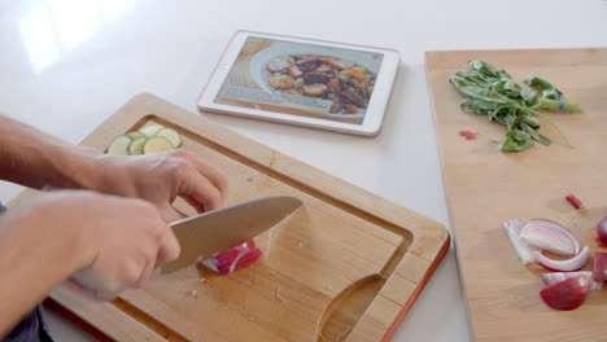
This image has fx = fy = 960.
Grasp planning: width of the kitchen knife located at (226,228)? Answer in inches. The kitchen knife located at (226,228): about 1.5 in.
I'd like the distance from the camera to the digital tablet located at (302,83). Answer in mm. Its depth is about 1139 mm.
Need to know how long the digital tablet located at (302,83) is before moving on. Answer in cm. I'd put the digital tablet located at (302,83) at 21.3 cm.
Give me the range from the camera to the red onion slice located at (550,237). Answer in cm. The camera is 92.9 cm from the red onion slice located at (550,237).
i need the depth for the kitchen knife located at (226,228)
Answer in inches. Roughly 35.0 in from the viewpoint.
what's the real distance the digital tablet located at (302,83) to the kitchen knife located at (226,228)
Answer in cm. approx 30.4 cm
